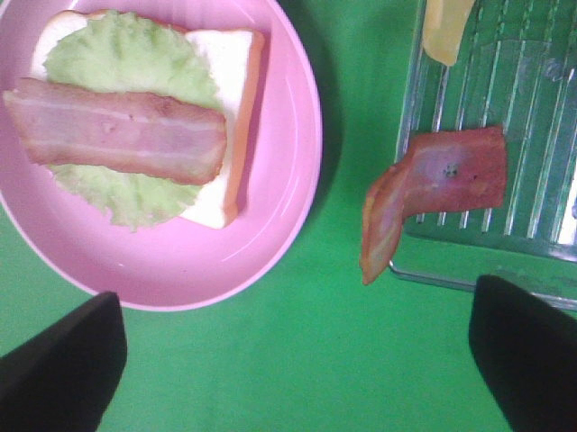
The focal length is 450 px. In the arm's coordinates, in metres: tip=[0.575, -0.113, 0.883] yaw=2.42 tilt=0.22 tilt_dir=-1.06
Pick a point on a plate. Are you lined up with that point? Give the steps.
Plate: pixel (178, 265)
Spot straight below the gripper: (334, 182)
Error right in the picture ≈ -0.094 m
Error up in the picture ≈ -0.057 m
Picture right, in the arm's axes = (cos(yaw), sin(yaw)) = (cos(2.42), sin(2.42)) = (-0.751, 0.661)
Picture up, in the arm's axes = (-sin(yaw), cos(yaw)) = (-0.661, -0.751)
Move = error right × picture right + error up × picture up = -0.094 × (-0.751, 0.661) + (-0.057) × (-0.661, -0.751) = (0.108, -0.019) m
Target = tip + move = (0.575, -0.113) + (0.108, -0.019) = (0.683, -0.132) m
Distance to move = √(0.108² + (-0.019)²) = 0.110 m
Lined up (within 0.02 m)? 0.110 ≥ 0.02, so no
